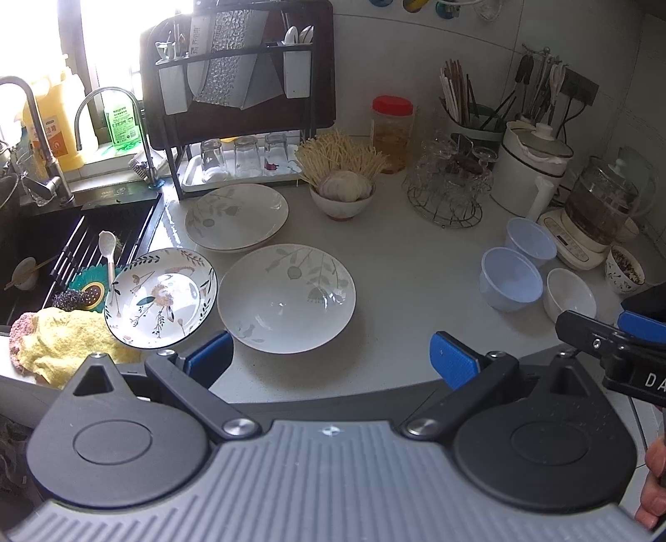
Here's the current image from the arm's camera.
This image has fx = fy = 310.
The spot at pixel (231, 13) has a depth from the camera of 36 cm.
The spot at pixel (545, 375) has a depth from the camera of 8 cm.
The spot at pixel (306, 162) has a depth from the camera of 52 cm.
The spot at pixel (150, 397) has a depth from the camera of 8 cm.
The spot at pixel (401, 390) has a depth from the camera of 36 cm.
The spot at pixel (259, 70) has a depth from the camera of 46 cm.
The range from the camera to the spot at pixel (431, 141) is 53 cm.
